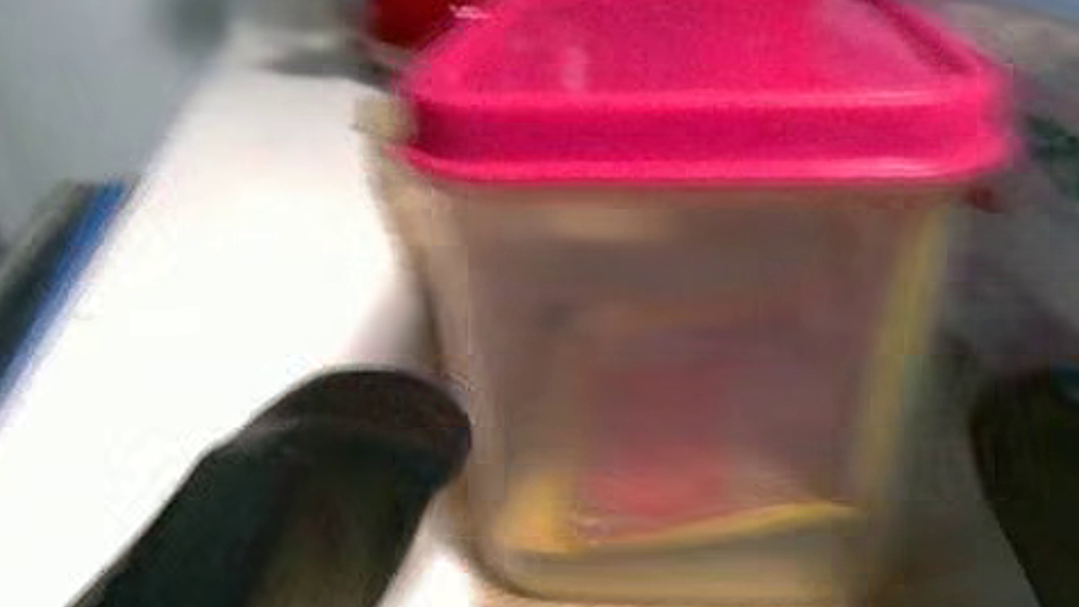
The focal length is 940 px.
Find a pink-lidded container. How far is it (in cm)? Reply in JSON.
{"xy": [687, 176], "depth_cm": 9.0}
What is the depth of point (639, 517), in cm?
12.1
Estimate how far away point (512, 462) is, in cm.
11.7
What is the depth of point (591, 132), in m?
0.091
